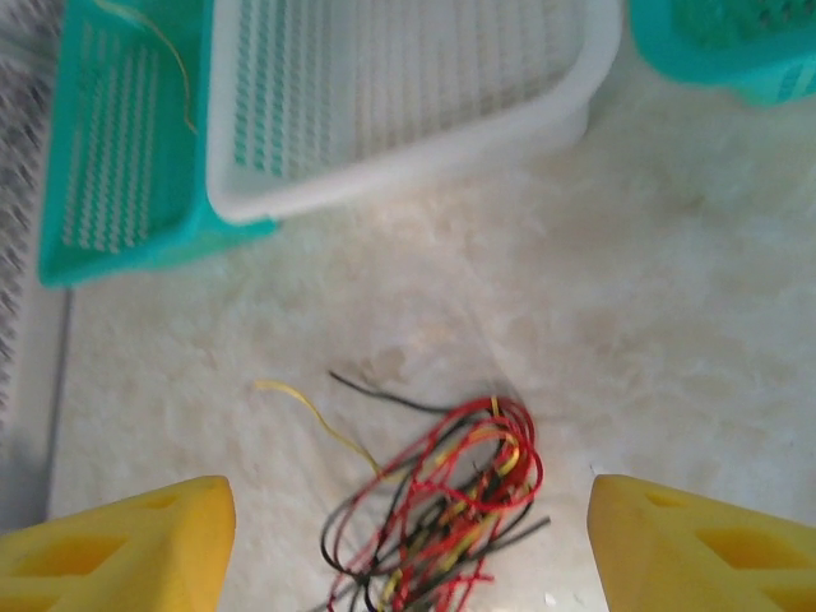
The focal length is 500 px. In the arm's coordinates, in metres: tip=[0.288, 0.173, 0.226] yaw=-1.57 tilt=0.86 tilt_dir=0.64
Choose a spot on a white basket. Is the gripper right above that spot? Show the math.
White basket: pixel (344, 101)
Going straight down, the gripper lands at: (638, 443)
Offset right in the image ≈ -0.195 m
Offset up in the image ≈ 0.266 m
Image right, in the arm's axes = (cos(yaw), sin(yaw)) = (cos(-1.57), sin(-1.57)) = (0.001, -1.000)
Image up, in the arm's axes = (-sin(yaw), cos(yaw)) = (1.000, 0.001)
Move = offset right × image right + offset up × image up = -0.195 × (0.001, -1.000) + 0.266 × (1.000, 0.001) = (0.266, 0.195) m
Goal = tip + move = (0.288, 0.173) + (0.266, 0.195) = (0.554, 0.368) m
Distance to move = √(0.266² + 0.195²) = 0.330 m
Lined up (within 0.02 m)? 0.330 ≥ 0.02, so no
